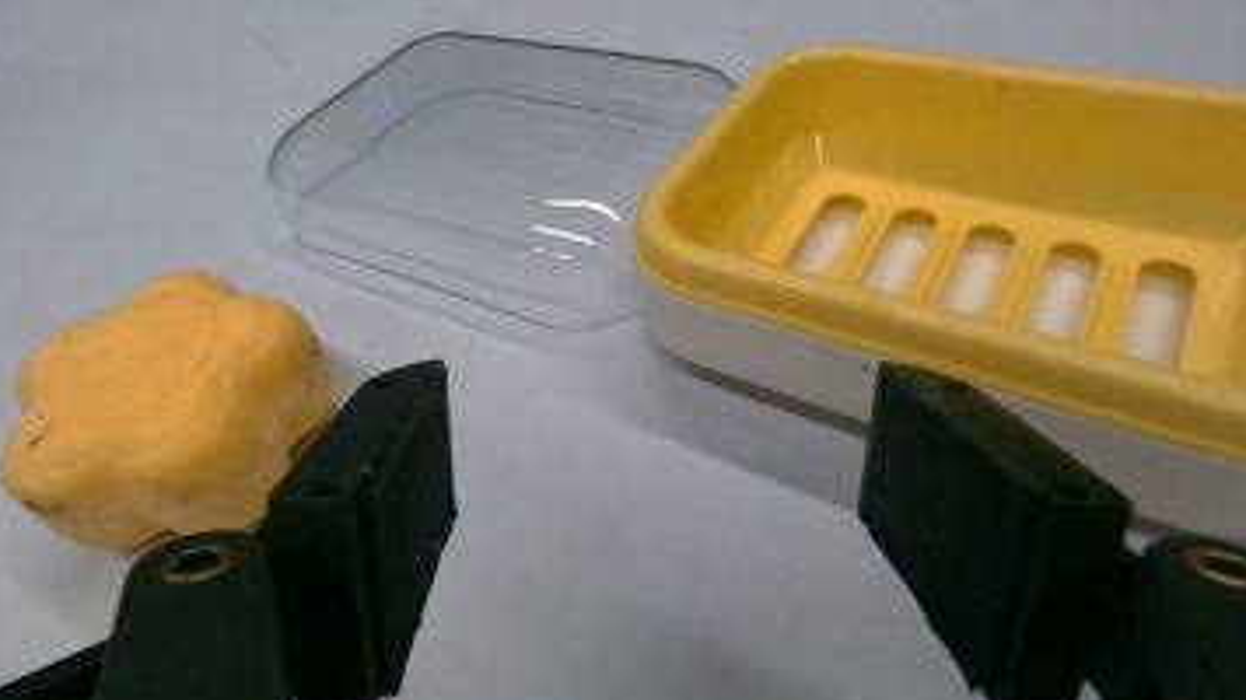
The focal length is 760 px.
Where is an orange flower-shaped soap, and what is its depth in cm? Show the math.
Location: (159, 407)
Edges: (76, 539), (241, 292)
Apparent size = sqrt((241 - 76)**2 + (539 - 292)**2) = 297 px
Actual size ~ 5.9 cm
Depth = focal length * actual size / apparent size = 760 * 5.9 / 297 = 15.1 cm
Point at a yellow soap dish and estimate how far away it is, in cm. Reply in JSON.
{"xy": [1079, 267], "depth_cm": 16.8}
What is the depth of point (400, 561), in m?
0.077
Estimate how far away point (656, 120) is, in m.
0.248
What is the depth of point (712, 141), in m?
0.172
